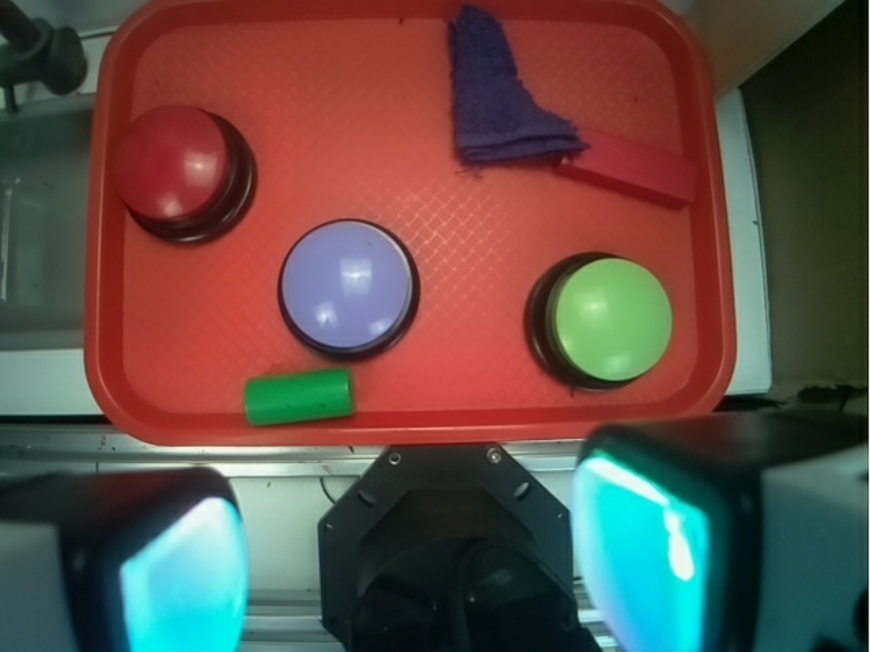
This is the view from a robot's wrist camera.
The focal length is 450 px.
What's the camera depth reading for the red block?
about 279 mm

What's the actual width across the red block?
about 34 mm

